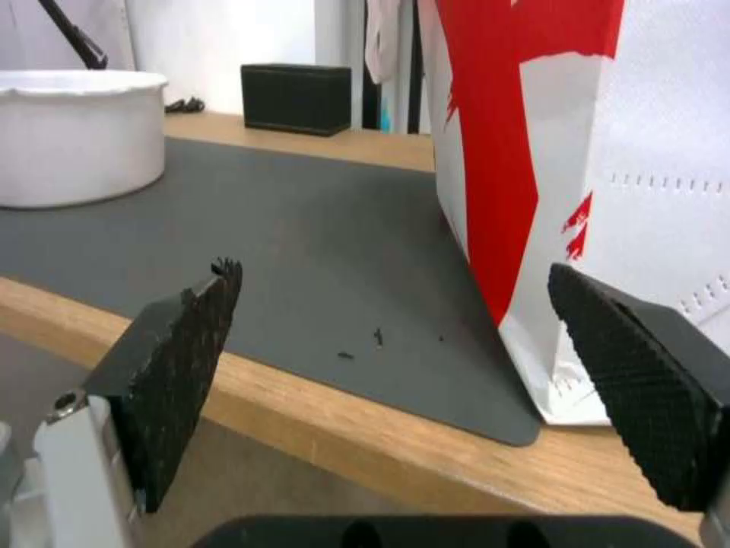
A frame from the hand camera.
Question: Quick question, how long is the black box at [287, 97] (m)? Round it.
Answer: 0.23 metres

